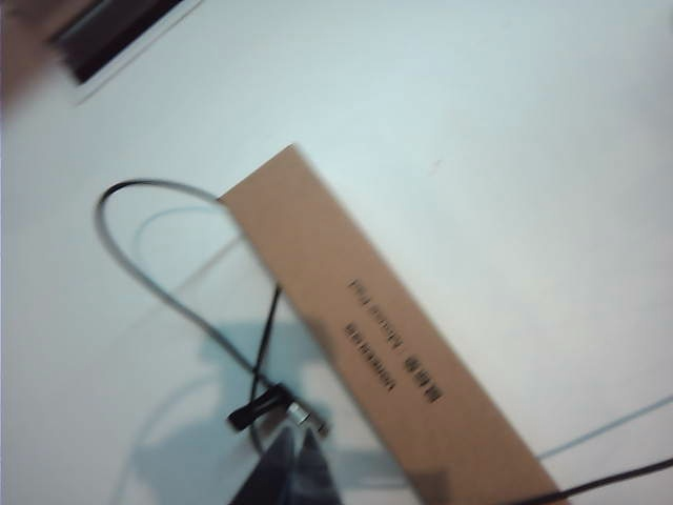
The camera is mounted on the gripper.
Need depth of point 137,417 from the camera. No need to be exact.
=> 38 cm.
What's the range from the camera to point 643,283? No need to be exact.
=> Around 33 cm.
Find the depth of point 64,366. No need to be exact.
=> Maybe 40 cm.
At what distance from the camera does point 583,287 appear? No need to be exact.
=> It's 34 cm away.
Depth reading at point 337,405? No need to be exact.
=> I'd say 35 cm.
